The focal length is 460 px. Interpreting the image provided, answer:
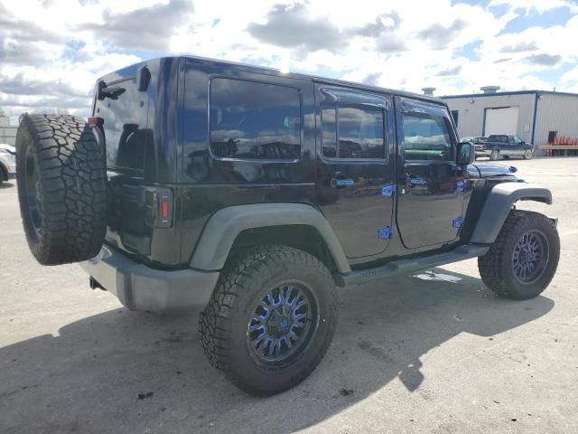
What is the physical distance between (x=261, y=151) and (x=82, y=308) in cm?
245

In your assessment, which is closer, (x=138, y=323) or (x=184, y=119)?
(x=184, y=119)

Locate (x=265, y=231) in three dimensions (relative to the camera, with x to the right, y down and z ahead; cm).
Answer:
(-16, 9, 303)

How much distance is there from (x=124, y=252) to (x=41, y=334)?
131 centimetres

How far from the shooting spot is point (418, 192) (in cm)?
383

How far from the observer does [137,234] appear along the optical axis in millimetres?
2715

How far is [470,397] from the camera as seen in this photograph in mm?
2867

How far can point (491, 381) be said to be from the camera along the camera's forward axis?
120 inches

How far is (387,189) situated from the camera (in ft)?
11.7

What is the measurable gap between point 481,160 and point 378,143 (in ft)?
96.7

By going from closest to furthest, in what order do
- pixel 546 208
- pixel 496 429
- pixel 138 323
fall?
pixel 496 429 → pixel 138 323 → pixel 546 208

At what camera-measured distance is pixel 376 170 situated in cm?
348

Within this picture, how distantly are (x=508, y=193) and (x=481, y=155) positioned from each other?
29.8 metres

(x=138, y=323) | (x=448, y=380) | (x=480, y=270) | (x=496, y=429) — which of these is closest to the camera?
(x=496, y=429)

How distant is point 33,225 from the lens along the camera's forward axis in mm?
3152

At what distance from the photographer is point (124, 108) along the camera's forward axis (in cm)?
300

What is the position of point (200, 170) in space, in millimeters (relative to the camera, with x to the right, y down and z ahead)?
(-501, -262, 2602)

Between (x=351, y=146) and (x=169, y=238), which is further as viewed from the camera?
(x=351, y=146)

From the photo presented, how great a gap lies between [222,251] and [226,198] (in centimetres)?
32

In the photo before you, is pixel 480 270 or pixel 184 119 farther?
pixel 480 270

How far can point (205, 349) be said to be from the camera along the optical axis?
2.75 meters

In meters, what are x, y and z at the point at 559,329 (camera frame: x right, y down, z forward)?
(2.28, 0.95, 3.90)

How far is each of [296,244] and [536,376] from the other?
1.85 m
